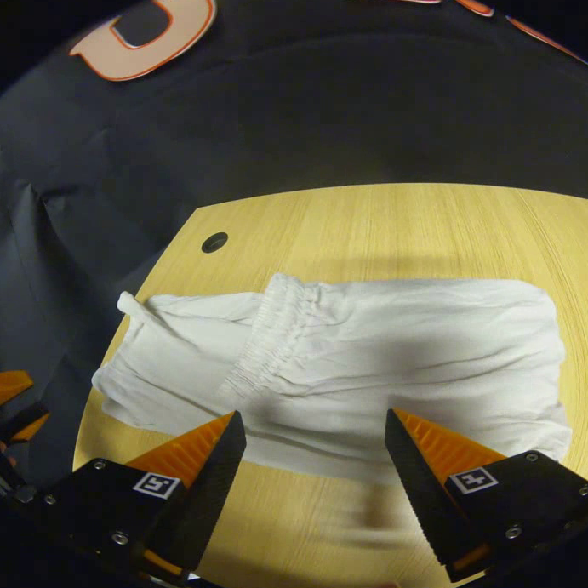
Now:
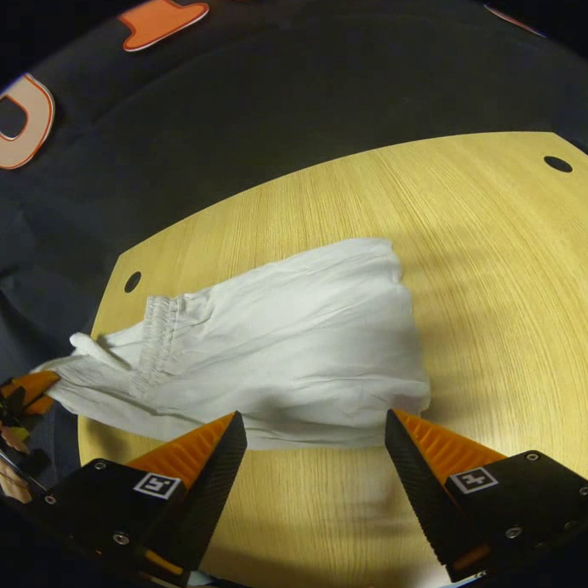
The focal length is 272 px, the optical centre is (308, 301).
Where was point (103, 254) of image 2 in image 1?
[180, 201]
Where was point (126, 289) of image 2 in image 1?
[203, 249]
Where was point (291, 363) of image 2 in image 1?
[478, 406]
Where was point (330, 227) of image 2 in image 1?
[486, 257]
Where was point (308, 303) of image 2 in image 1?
[489, 339]
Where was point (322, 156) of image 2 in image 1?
[471, 176]
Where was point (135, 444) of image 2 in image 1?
hidden
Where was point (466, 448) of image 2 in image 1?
on the gripper
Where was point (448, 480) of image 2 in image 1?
on the gripper
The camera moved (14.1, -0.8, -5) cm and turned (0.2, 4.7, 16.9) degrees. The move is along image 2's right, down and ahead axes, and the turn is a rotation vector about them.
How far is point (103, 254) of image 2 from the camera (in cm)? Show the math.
Same point in image 1: (180, 201)
Lens distortion: too large to triangulate
Depth by eye ≈ 53.4 cm
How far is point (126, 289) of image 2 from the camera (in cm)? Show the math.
Same point in image 1: (203, 249)
Lens distortion: too large to triangulate
Depth by eye ≈ 50.0 cm
